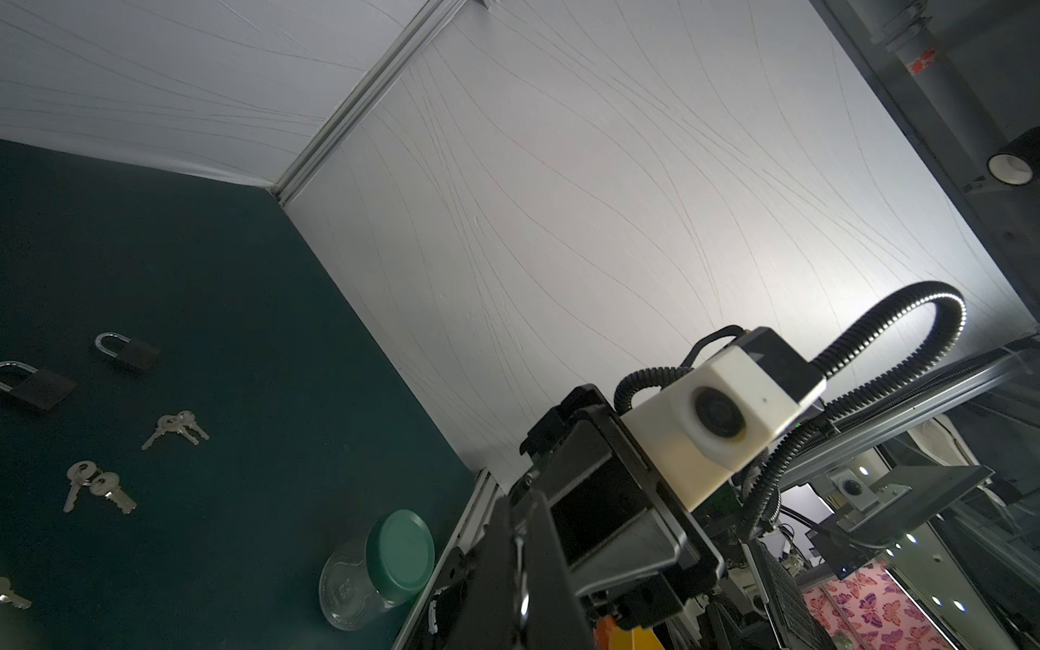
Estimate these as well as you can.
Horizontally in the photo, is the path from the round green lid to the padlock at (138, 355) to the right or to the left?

Left.

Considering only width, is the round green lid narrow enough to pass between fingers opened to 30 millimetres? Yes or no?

No.

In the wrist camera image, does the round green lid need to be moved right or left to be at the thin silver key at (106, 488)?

Left.

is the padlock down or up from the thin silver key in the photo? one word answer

Up.

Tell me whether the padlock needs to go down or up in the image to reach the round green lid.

Down.

